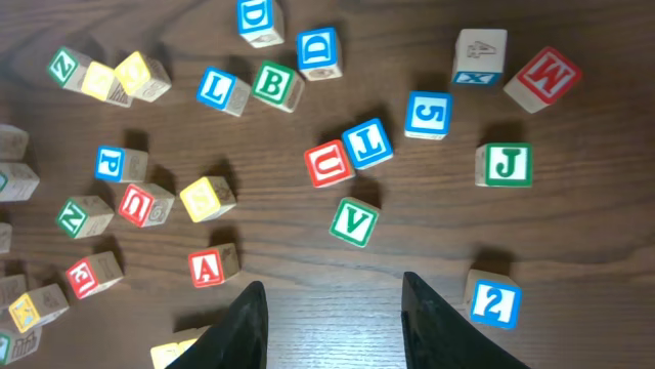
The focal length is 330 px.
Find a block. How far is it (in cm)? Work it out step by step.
Pixel: (549, 76)
Opposite edges: (527, 64), (559, 97)
Size in the image = sqrt((559 - 527)^2 + (97 - 64)^2) = 46 px
Actual size ≈ 3.1 cm
Distance from the camera = focal length * actual size / size in the image = 330 * 3.1 / 46 = 22.2 cm
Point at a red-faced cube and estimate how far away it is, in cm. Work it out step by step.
Pixel: (331, 169)
Opposite edges: (321, 144), (335, 183)
Size in the image = sqrt((335 - 321)^2 + (183 - 144)^2) = 41 px
Actual size ≈ 3.2 cm
Distance from the camera = focal length * actual size / size in the image = 330 * 3.2 / 41 = 25.8 cm
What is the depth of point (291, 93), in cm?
27.4
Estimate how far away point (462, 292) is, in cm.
26.3
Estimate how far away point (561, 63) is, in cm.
22.0
